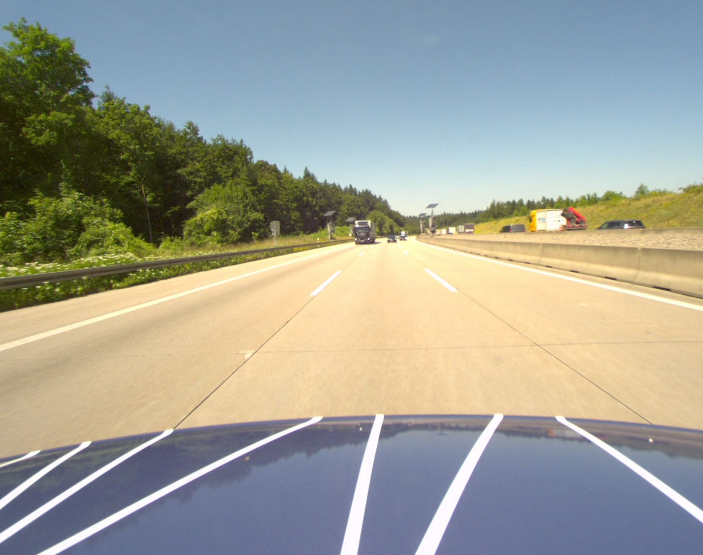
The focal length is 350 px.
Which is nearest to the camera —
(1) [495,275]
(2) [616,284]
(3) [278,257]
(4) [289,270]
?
(2) [616,284]

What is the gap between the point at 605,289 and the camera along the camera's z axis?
9208 mm

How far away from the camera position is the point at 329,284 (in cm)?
1253

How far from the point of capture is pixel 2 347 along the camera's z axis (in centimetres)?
641

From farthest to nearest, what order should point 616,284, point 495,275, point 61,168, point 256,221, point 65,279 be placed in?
point 256,221
point 61,168
point 495,275
point 65,279
point 616,284

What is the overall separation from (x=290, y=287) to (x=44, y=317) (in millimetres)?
5953

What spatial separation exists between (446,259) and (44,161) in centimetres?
3626

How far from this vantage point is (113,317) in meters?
8.32

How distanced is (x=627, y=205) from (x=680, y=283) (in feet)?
179

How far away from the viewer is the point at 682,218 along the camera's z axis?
35.5 meters

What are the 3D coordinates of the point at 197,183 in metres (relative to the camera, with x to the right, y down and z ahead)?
(-23.41, -14.70, 55.12)

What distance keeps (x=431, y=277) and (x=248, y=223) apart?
3472 cm

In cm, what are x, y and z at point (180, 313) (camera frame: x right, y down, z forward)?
(-382, 78, 844)

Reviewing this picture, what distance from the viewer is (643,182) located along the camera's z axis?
50606 millimetres

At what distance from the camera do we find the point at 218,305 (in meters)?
9.27

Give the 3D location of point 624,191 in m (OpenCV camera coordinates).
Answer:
(48.83, -15.17, 57.57)

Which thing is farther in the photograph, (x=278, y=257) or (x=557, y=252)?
(x=278, y=257)

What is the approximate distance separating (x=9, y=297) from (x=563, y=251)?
1681cm

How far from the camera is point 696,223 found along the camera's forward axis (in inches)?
1290

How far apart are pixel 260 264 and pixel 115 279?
10031mm

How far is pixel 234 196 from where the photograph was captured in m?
43.1

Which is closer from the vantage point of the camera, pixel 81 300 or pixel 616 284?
pixel 616 284

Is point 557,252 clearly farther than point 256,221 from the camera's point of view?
No
